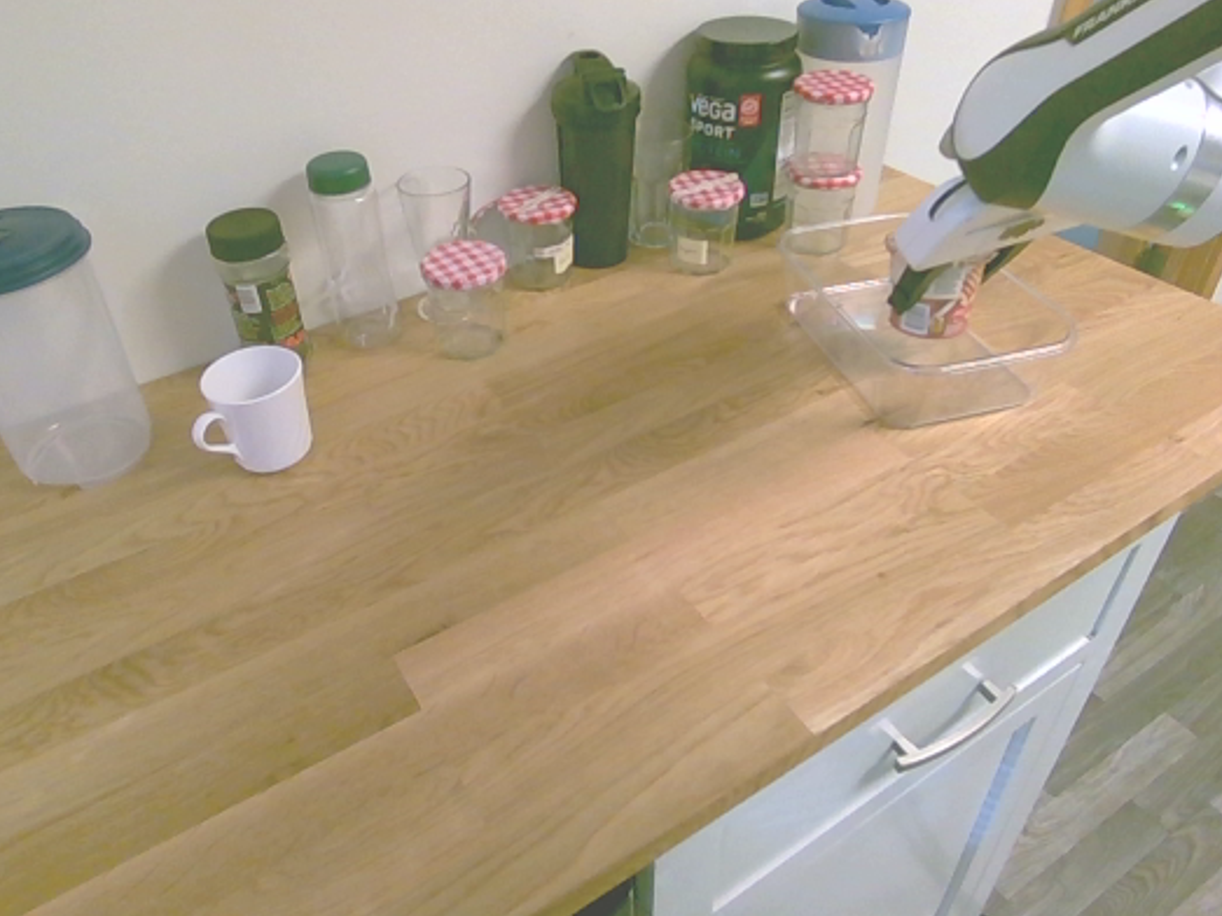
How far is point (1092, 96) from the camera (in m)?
0.48
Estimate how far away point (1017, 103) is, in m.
0.52
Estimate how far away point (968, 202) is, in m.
0.67
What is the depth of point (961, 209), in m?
0.67
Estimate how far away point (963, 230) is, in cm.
68.8
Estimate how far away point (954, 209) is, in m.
0.67
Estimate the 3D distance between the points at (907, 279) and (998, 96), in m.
0.28
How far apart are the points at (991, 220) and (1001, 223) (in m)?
0.02
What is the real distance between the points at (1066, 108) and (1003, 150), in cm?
4.3
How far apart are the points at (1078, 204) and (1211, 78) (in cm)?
9.8
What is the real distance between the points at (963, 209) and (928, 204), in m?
0.03
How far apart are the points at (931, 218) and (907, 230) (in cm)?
2.3
